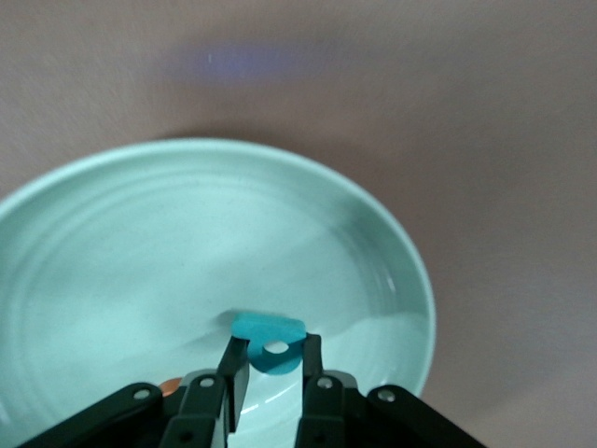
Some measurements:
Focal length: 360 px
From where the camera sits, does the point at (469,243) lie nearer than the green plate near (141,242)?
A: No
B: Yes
A
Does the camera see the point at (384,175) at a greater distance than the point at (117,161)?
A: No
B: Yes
B
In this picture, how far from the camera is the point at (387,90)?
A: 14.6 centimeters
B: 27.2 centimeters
A
